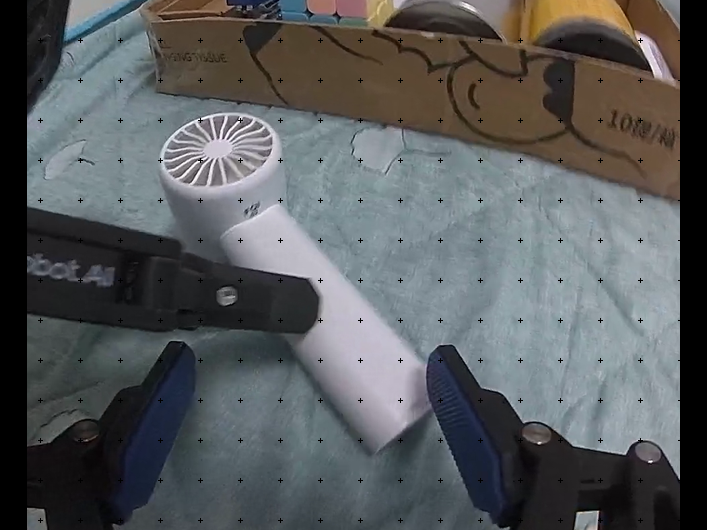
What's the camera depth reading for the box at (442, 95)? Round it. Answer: Approximately 21 centimeters.
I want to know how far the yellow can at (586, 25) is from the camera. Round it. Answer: Approximately 16 centimeters.
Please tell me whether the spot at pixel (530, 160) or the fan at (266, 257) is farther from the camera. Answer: The spot at pixel (530, 160).
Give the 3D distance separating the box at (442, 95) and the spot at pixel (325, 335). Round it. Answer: Approximately 15 centimeters.
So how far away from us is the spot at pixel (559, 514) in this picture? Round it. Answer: Approximately 5 centimeters.
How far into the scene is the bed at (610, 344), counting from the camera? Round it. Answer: Approximately 15 centimeters.
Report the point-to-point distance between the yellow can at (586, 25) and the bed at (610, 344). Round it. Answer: Approximately 16 centimeters.
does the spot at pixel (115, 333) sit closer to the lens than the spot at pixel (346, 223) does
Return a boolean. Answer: True
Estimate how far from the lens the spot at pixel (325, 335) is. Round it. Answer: Approximately 13 centimeters.
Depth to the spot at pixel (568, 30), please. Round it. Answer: Approximately 17 centimeters.
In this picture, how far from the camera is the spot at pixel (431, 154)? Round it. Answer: Approximately 22 centimeters.
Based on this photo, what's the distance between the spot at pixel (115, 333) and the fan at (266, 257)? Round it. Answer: Approximately 8 centimeters.
